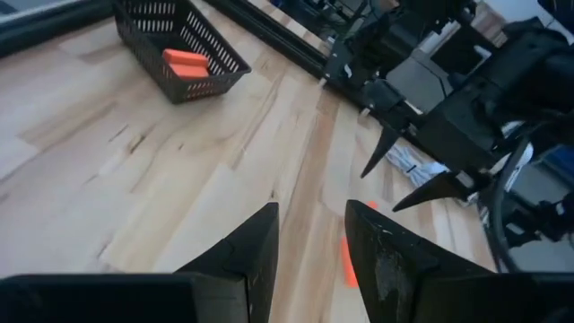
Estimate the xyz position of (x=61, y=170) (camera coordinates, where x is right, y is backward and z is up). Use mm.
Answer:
(-196, -248, -6)

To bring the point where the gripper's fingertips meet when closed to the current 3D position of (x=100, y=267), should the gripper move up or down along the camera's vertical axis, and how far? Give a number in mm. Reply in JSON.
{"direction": "down", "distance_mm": 61}

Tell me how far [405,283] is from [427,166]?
0.532 m

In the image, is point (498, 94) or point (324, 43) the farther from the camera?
point (324, 43)

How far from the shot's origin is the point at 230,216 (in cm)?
30.4

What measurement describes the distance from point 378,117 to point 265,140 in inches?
12.00

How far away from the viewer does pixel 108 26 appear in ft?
1.236

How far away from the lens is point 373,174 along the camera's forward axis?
0.486m

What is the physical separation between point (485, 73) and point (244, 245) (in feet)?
0.951

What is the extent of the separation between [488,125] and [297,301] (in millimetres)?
238

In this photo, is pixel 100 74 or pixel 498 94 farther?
pixel 100 74

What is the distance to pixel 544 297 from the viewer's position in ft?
0.115

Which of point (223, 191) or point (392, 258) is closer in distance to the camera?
point (392, 258)

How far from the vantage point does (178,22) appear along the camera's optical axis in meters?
0.424

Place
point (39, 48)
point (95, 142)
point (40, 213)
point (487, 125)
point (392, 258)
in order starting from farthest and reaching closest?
point (39, 48)
point (95, 142)
point (487, 125)
point (40, 213)
point (392, 258)

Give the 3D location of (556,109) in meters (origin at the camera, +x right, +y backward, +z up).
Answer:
(0.197, -0.212, 0.040)

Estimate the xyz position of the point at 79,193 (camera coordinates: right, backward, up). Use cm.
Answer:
(-17.9, -24.5, -2.5)

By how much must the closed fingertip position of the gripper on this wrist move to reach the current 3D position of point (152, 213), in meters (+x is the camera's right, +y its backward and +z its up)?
(-0.135, -0.157, -0.026)

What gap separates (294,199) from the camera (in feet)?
1.196

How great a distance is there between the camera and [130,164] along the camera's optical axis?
0.928ft

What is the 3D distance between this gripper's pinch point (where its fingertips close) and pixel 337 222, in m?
0.279

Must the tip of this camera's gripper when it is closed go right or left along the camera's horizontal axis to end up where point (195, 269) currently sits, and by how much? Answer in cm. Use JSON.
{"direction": "left", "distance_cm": 2.9}

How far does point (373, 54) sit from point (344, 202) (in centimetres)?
28.9

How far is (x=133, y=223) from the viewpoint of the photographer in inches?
9.94

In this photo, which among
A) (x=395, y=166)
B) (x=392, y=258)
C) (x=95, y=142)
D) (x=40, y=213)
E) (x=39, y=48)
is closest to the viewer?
(x=392, y=258)

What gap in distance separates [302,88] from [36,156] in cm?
40.0

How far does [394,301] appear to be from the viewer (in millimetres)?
69
